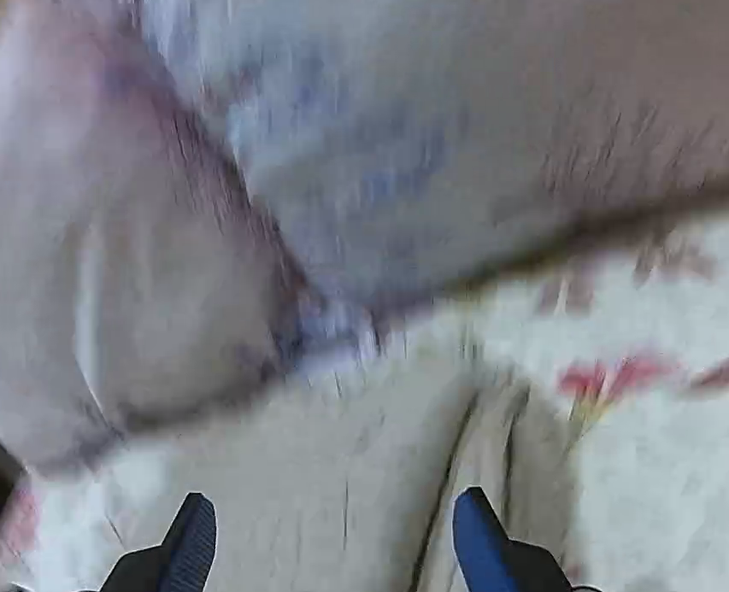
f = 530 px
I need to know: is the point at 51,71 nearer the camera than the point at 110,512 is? yes
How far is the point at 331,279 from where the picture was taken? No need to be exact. 13 inches or so.
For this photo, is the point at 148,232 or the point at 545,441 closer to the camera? The point at 545,441, it seems.
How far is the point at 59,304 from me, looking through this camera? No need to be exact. About 14 inches.
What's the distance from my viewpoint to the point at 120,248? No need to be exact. Maybe 12 inches.
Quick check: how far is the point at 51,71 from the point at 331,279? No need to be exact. Looks like 9 inches.
